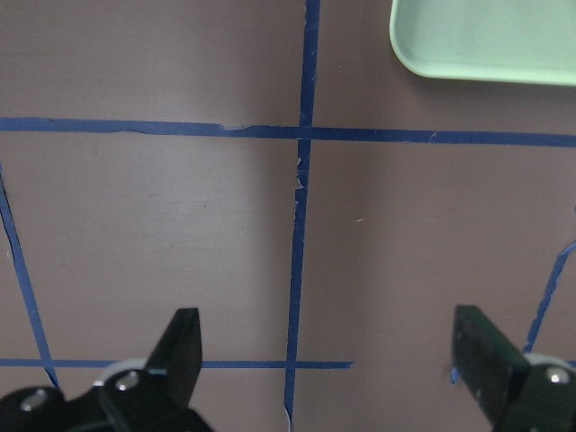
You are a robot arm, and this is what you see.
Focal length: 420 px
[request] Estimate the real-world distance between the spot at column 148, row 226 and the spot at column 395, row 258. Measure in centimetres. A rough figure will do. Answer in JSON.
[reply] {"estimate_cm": 21}
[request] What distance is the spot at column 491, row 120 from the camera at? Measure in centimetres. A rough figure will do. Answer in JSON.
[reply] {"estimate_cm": 32}
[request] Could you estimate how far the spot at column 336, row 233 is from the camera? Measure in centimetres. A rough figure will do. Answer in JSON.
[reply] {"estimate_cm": 36}
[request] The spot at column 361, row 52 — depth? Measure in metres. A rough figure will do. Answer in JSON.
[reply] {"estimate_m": 0.30}
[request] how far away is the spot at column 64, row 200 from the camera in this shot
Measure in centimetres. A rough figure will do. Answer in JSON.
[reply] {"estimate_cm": 33}
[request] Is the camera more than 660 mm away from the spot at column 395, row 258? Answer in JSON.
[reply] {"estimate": false}
